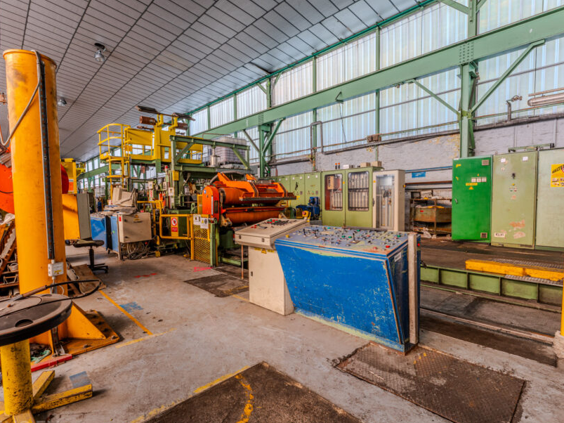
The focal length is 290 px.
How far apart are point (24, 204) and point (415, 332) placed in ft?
12.3

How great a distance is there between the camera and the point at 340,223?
9365 millimetres

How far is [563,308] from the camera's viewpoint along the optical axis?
109 inches

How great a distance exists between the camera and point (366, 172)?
29.1 ft

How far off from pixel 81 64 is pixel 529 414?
1233cm

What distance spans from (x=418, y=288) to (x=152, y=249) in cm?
669

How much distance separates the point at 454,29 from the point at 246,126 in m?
6.18

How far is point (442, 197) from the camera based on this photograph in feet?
28.4

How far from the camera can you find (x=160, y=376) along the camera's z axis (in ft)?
7.48

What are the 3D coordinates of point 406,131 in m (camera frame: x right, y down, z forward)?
(3.65, -2.37, 9.01)

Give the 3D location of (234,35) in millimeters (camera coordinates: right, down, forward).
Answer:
(-1434, -5101, 8305)

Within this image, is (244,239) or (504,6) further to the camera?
(504,6)

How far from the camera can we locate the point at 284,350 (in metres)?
2.73

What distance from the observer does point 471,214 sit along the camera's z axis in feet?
21.9

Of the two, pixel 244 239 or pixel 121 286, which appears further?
pixel 121 286

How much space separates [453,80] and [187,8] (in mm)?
7230

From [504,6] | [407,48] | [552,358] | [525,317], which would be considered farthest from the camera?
[407,48]

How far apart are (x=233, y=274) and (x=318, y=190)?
508cm

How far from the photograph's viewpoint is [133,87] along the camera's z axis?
1089 cm

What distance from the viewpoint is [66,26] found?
7.02 meters

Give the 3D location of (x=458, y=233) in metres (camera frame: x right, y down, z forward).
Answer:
(3.93, 0.51, 6.84)

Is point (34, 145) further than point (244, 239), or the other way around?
point (244, 239)

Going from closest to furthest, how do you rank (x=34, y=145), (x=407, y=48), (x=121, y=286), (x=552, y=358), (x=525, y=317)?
(x=34, y=145) < (x=552, y=358) < (x=525, y=317) < (x=121, y=286) < (x=407, y=48)
